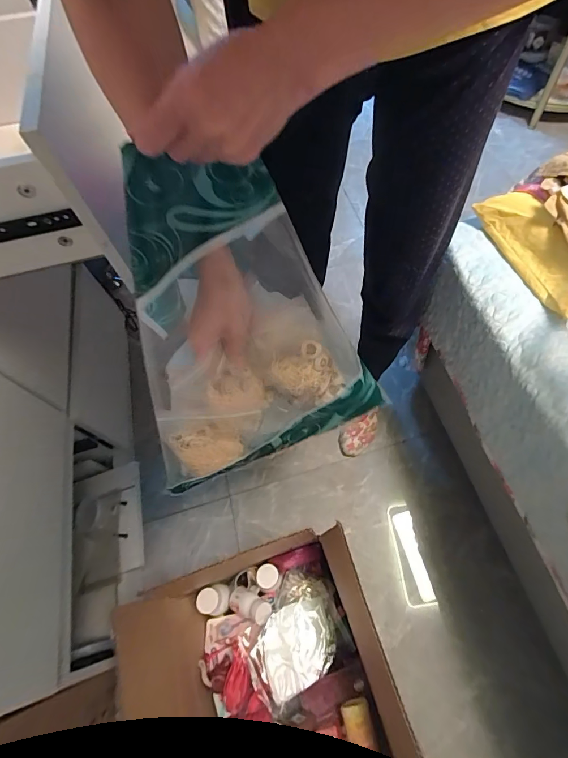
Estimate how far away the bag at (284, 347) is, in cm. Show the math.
Opposite edges: (128, 142), (260, 457)
Real size ≈ 35.8 cm
Apparent size = √((260 − 128)² + (457 − 142)²) = 342 px
Focal length ≈ 390 px
Distance = focal length × real size / apparent size = 390 × 35.8 / 342 = 40.8 cm
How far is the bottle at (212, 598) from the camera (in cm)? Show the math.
Opposite edges: (195, 600), (229, 600)
Real size ≈ 6.2 cm
Apparent size = 229 − 195 = 34 px
Distance = focal length × real size / apparent size = 390 × 6.2 / 34 = 71.1 cm
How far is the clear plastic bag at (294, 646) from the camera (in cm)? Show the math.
Opposite edges: (324, 582), (272, 699)
Real size ≈ 21.8 cm
Apparent size = √((324 − 272)² + (699 − 582)²) = 128 px
Distance = focal length × real size / apparent size = 390 × 21.8 / 128 = 66.4 cm
